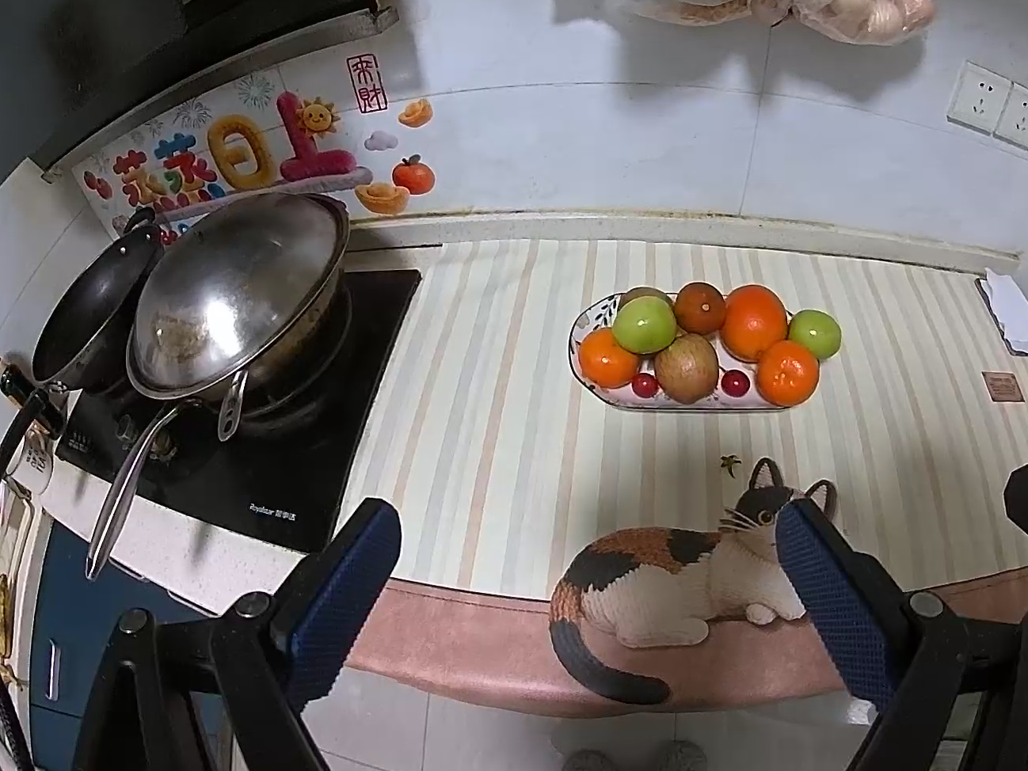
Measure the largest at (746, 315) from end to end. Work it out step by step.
Real span ≈ 7.1 cm
Edges: (729, 293), (770, 347)
Apparent span = sqrt((770 - 729)^2 + (347 - 293)^2) = 68 px
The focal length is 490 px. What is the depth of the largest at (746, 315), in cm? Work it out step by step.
Distance from the camera = focal length * real span / apparent span = 490 * 7.1 / 68 = 51.2 cm
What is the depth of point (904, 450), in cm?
45.1
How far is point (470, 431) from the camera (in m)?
0.49
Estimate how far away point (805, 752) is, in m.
0.81
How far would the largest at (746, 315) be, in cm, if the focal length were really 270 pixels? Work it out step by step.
Distance from the camera = focal length * real span / apparent span = 270 * 7.1 / 68 = 28.2 cm
